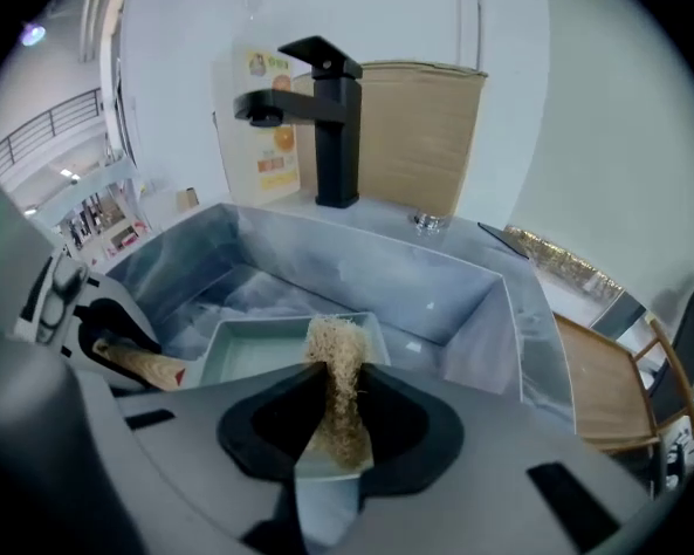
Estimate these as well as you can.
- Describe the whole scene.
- A gripper with black fingertips holds a tan, fibrous object over a grey, marbled sink with a pale green tray in it. A black faucet stands behind the sink, with a piece of cardboard leaning against the wall. Another gripper holding a wooden handle is on the left, and a brown chair is on the right.
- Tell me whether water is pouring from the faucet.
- No, it isn't.
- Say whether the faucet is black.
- Yes, the faucet is black.
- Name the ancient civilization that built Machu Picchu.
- The Inca civilization built Machu Picchu.
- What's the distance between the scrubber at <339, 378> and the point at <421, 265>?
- 12.5 cm.
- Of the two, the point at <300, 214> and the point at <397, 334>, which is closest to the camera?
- The point at <300, 214>.
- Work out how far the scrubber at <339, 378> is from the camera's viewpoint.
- 9.2 cm.
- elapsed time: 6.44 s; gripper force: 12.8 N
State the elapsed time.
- 6.44 s
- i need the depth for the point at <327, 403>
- 9.5 cm.
